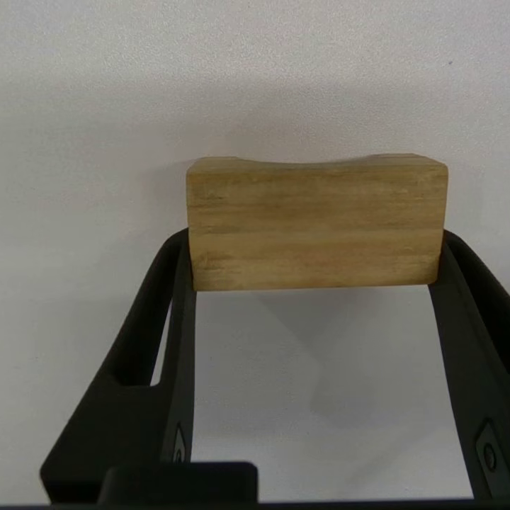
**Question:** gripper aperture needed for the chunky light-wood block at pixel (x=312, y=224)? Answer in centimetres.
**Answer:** The chunky light-wood block at pixel (x=312, y=224): about 3.0 cm.

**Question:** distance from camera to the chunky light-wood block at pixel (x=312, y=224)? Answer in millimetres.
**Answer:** Around 111 mm.

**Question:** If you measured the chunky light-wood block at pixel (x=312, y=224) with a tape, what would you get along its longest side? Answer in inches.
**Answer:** About 2.4 in, I think.

